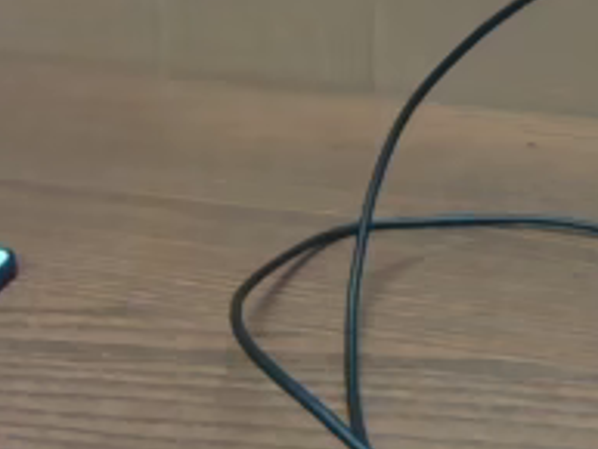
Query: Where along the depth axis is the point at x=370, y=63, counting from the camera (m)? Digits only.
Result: 0.648
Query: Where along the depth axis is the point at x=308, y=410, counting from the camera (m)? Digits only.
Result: 0.392
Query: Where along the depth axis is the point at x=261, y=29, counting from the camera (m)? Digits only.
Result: 0.665
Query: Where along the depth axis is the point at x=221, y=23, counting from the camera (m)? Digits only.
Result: 0.672
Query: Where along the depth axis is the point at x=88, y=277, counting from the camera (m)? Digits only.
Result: 0.485
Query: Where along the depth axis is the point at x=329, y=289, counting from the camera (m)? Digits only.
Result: 0.464
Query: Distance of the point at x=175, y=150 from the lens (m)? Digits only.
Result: 0.593
